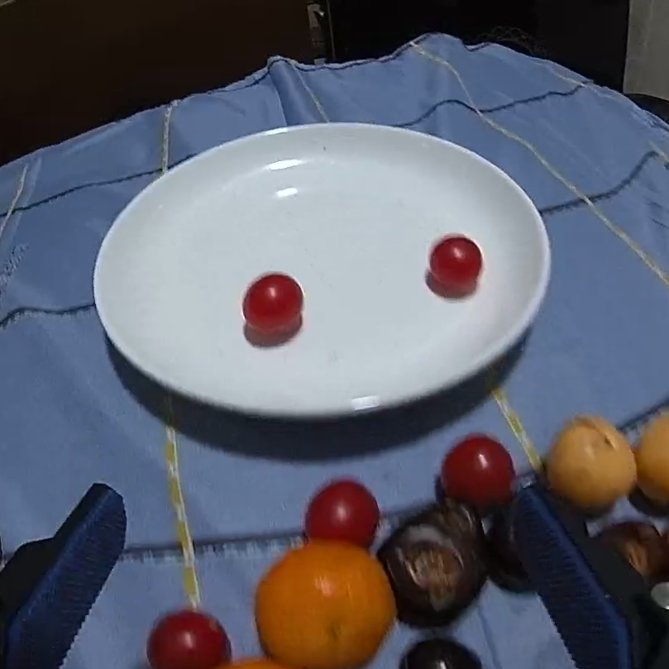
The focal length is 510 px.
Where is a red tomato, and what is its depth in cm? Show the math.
Location: (341, 511)
Edges: (308, 505), (379, 516)
Span in pixels = √((379 - 308)² + (516 - 505)²) = 72 px
Real span ≈ 2.7 cm
Depth = focal length × real span / span in pixels = 510 × 2.7 / 72 = 19.1 cm
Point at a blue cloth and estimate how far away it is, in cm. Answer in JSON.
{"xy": [666, 254], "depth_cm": 28.2}
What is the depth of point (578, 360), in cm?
24.5
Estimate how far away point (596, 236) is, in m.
0.307
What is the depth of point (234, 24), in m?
1.002
